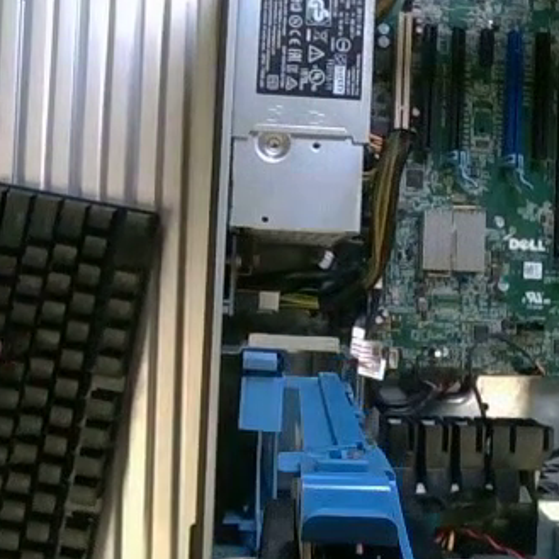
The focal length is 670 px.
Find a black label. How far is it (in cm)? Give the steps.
Position in the image: (311, 7)
Opposite edges: (261, 29), (363, 34)
Apparent span = sqrt((363 - 261)^2 + (34 - 29)^2) = 102 px
Actual span ≈ 5.0 cm
Distance = focal length * actual span / apparent span = 670 * 5.0 / 102 = 32.8 cm
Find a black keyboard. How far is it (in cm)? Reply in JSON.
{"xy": [9, 488], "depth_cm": 44.2}
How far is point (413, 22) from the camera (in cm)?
47.0
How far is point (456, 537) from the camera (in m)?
0.39
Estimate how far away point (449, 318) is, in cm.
47.5
